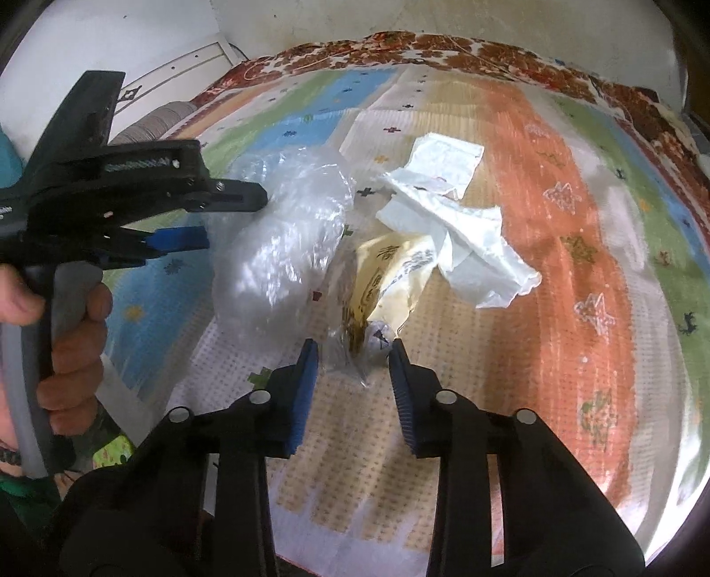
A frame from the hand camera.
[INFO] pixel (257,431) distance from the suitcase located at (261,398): suitcase not visible
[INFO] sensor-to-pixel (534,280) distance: 14.1 centimeters
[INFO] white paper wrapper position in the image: (444,164)
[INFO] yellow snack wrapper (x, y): (391,275)
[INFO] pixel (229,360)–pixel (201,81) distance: 138.1 centimeters
